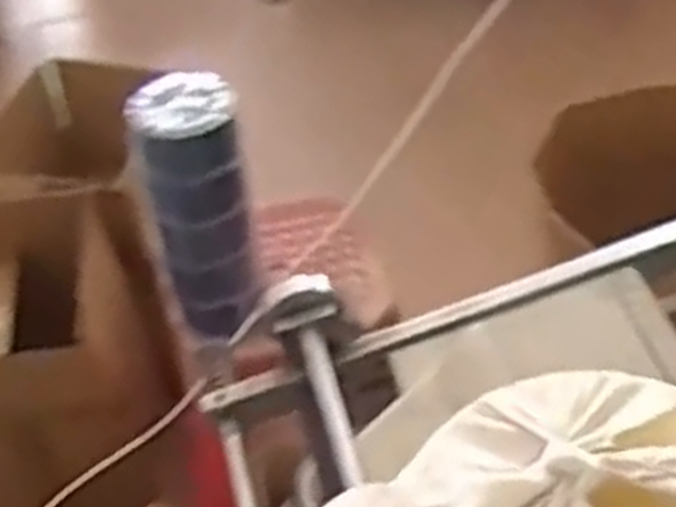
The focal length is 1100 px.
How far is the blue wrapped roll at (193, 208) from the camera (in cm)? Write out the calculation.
Endpoints: (175, 72), (213, 346)
Real size ~ 31.2 cm
Size in the image = sqrt((213 - 175)**2 + (346 - 72)**2) = 277 px
Depth = focal length * real size / size in the image = 1100 * 31.2 / 277 = 123.9 cm
